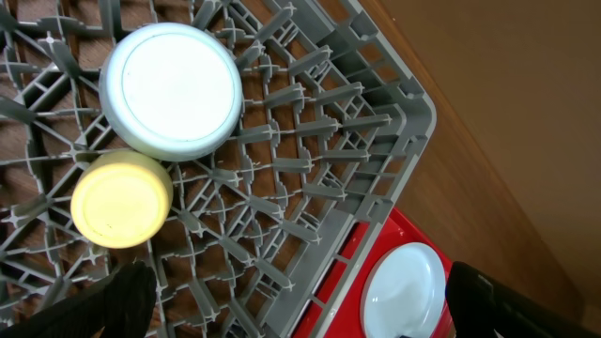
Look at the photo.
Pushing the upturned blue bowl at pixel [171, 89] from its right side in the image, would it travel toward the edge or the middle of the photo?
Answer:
the edge
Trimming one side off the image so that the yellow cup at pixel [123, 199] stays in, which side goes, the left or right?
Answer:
right
